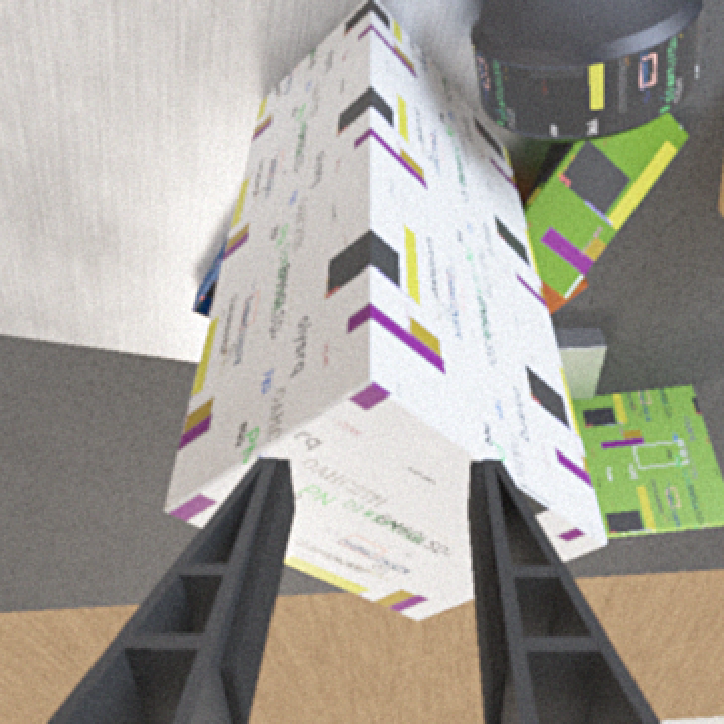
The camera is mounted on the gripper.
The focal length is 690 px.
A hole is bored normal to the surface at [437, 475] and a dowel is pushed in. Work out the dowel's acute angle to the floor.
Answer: about 90 deg
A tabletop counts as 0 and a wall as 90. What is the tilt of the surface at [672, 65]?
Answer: about 35 deg
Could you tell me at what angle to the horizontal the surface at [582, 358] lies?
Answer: about 1 deg
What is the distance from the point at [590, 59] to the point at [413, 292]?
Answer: about 115 millimeters
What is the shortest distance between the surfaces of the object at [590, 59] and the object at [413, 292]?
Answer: about 14 millimeters
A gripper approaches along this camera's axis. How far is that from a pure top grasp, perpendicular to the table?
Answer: about 47 deg
